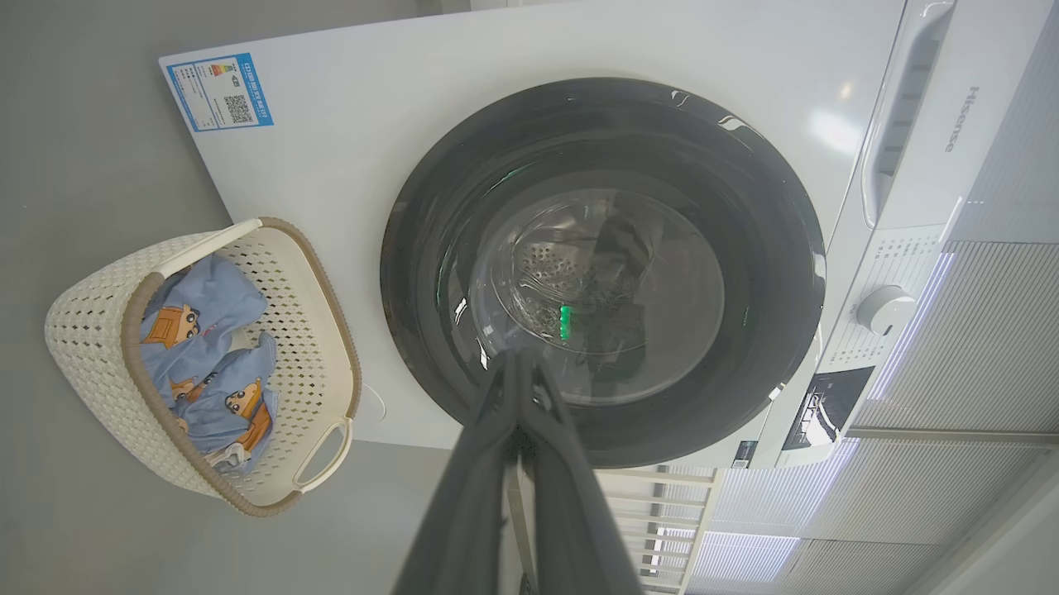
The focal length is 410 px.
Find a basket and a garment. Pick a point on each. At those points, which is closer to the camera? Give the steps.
Basket: at (97, 312), depth ≈ 30.7 cm
Garment: at (229, 406), depth ≈ 45.2 cm
Compare the depths: 30.7 < 45.2
Closer to the camera: basket
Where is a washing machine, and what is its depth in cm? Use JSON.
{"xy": [634, 187], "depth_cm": 40.8}
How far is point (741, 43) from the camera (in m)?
0.32
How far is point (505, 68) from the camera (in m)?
0.36
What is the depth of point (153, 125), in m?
0.42
